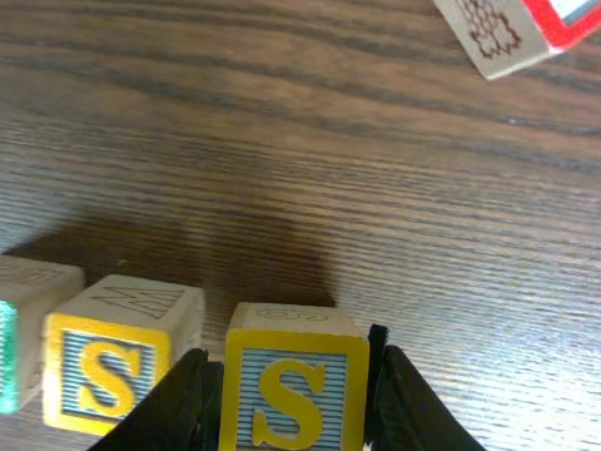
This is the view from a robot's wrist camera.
| 3D distance between the surface at (x=417, y=54) and the table at (x=246, y=125) | 4.8cm |
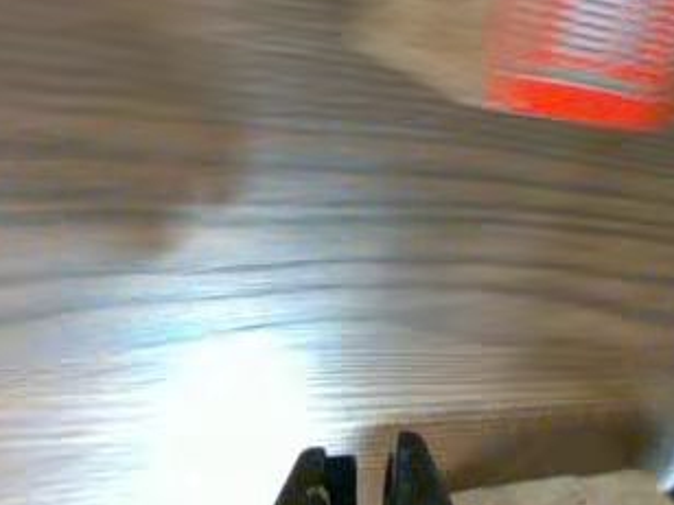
| 3D distance between the surface at (x=594, y=320) and the surface at (x=82, y=278) | 11.5cm |
